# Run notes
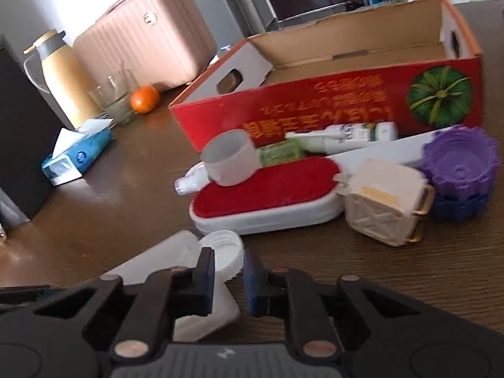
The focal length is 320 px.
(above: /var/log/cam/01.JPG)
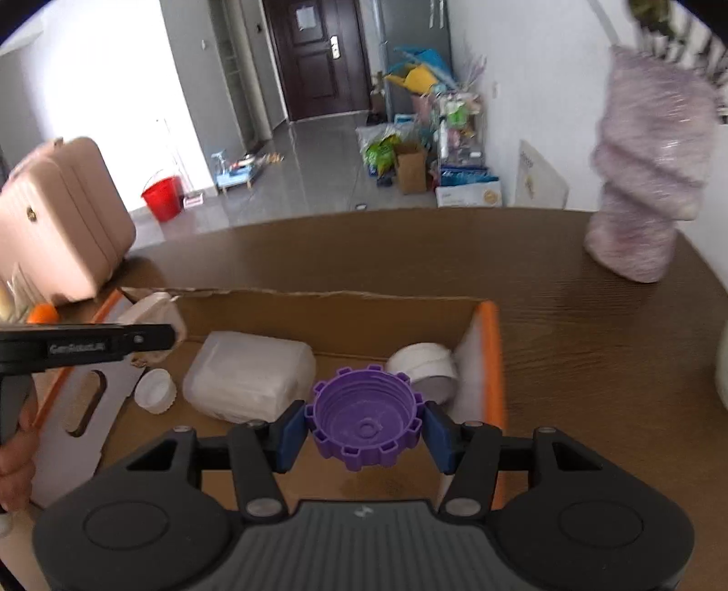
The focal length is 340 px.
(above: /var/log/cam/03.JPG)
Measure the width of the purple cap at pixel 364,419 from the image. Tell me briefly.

It measures about 45mm.

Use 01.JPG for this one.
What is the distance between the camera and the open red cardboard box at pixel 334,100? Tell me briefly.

I'd say 262mm.

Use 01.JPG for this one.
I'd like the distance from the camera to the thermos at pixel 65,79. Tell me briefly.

About 769mm.

